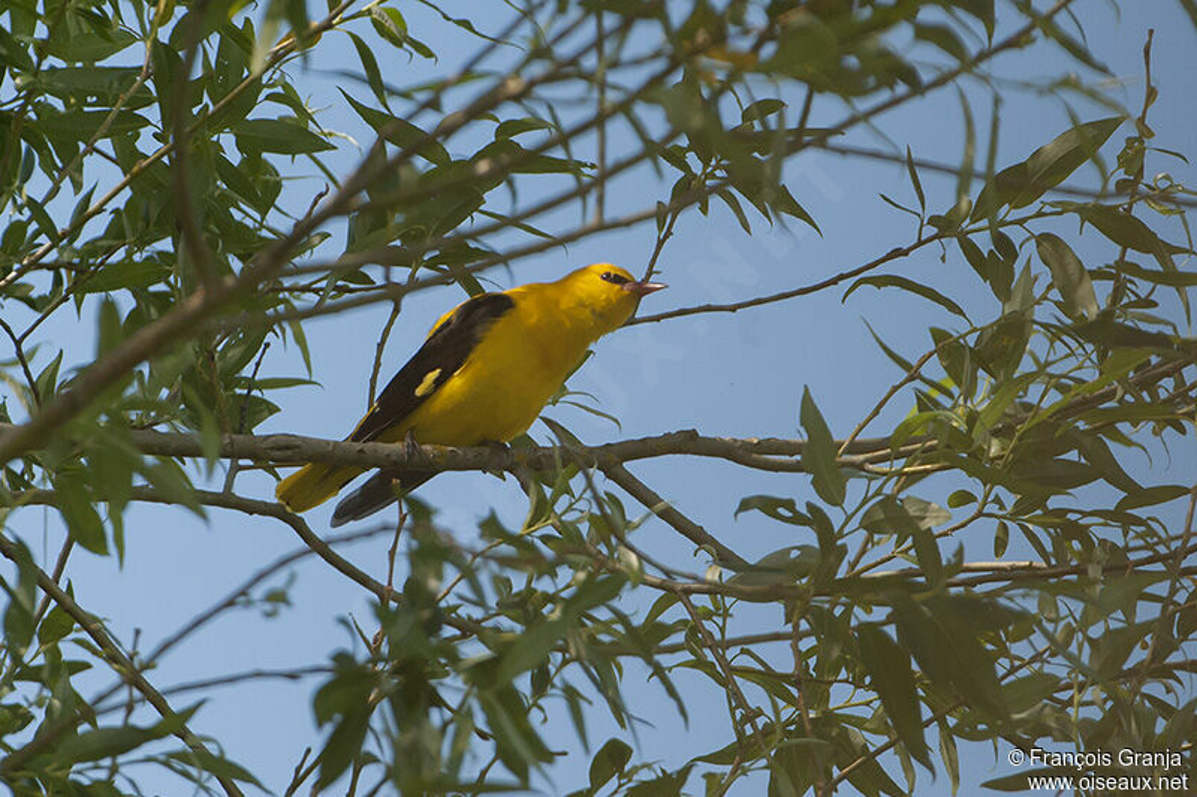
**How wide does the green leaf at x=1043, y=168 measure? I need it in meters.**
approximately 0.018 m

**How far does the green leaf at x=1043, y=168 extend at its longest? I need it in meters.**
approximately 0.078 m

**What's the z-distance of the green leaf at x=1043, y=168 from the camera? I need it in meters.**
approximately 0.798 m

